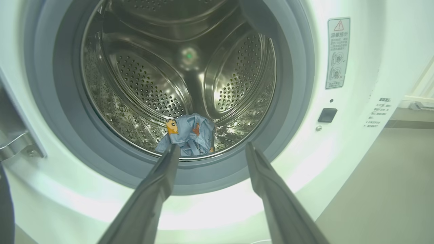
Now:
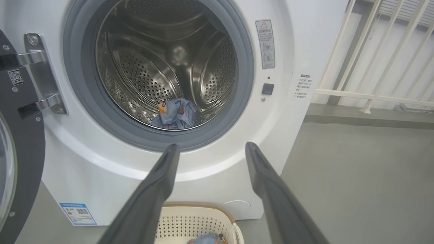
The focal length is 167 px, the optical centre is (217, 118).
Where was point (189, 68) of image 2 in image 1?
[201, 74]
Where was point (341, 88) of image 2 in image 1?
hidden
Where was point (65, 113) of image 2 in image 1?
[41, 156]
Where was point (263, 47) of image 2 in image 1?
[332, 59]
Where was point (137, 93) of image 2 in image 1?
[140, 103]
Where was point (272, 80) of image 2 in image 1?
[335, 104]
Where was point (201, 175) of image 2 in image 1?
[226, 219]
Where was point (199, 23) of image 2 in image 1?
[215, 19]
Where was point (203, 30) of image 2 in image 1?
[219, 27]
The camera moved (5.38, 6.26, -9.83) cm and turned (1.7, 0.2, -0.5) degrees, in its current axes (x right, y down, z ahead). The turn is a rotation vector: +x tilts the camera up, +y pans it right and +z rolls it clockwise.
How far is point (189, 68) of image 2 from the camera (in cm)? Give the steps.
Same point in image 1: (201, 74)
Lens distortion: small
With the camera's turn undone = (201, 74) rotated by (-1.7, -0.2, 0.5) degrees = (201, 79)
Disparity in x = 201 - 189 = 12 px
Pixels from centre = 201 - 217 = -16 px
Depth = (focal length × move right - pixels from centre × move ahead) / disparity = (167 × 5.38 - (-16) × (-9.83)) / 12 = (898.46 - 157.28) / 12 = 741.18 / 12 = 61.8 cm
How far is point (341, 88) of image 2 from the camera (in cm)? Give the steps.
Same point in image 1: hidden, so can't triangulate
Depth ≈ 130.4 cm
